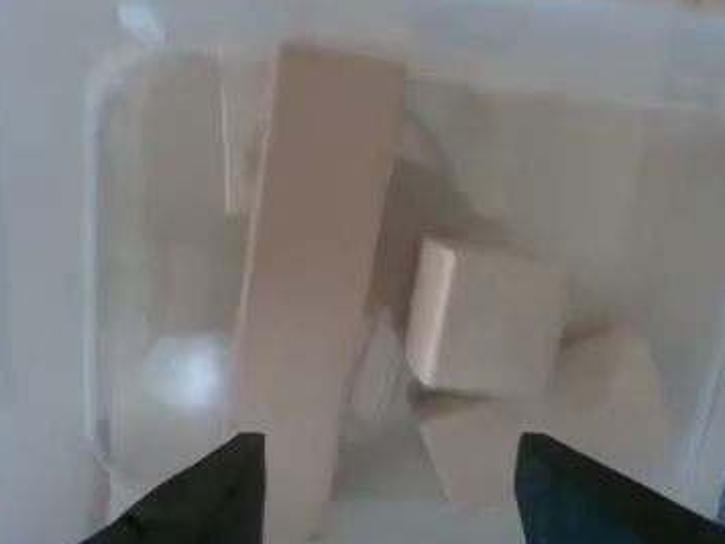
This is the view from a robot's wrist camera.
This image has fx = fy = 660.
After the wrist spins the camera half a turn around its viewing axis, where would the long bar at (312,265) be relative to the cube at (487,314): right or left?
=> right
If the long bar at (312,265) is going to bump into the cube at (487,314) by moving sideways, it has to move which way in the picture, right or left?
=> right
